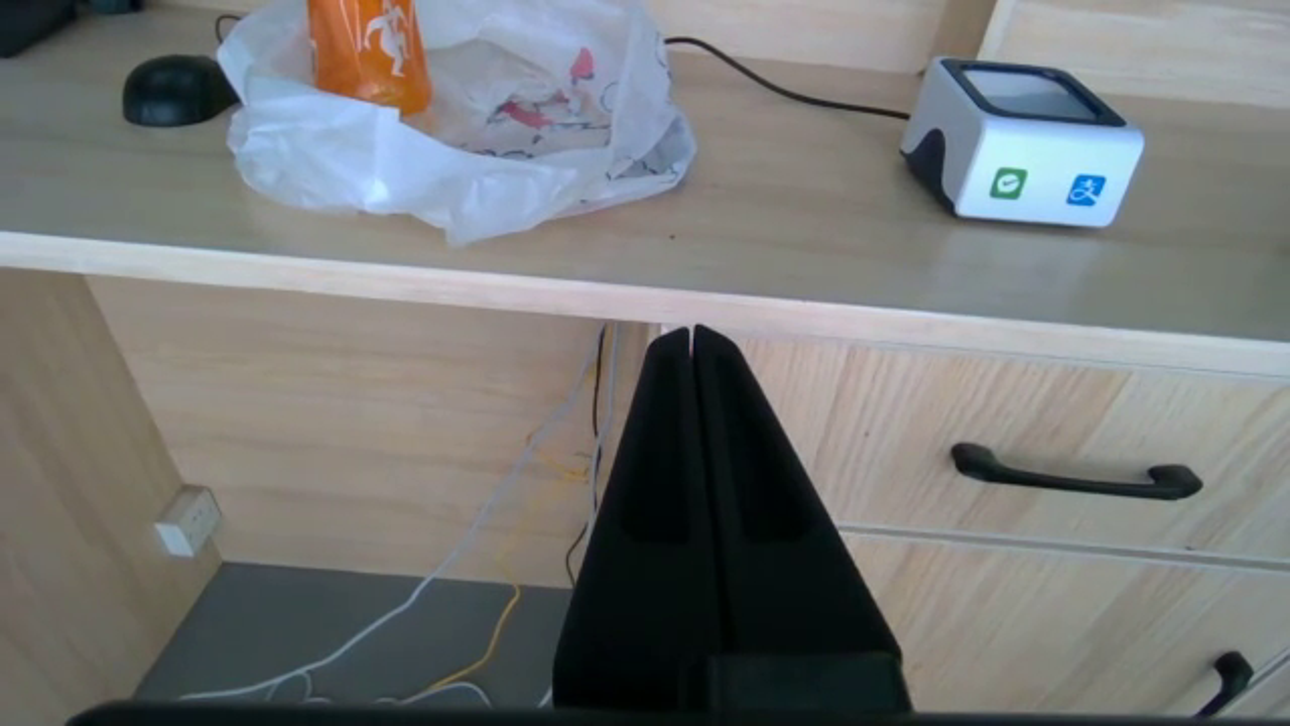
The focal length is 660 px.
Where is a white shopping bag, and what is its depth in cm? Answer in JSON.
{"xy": [484, 122], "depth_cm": 44.7}
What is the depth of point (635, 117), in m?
0.378
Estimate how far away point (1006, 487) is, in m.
0.355
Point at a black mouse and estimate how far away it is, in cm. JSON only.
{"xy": [172, 85], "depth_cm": 40.4}
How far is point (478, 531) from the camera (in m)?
1.092
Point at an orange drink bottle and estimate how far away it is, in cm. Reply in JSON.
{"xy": [367, 47], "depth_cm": 37.2}
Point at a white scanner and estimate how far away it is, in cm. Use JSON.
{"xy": [1022, 168], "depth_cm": 36.0}
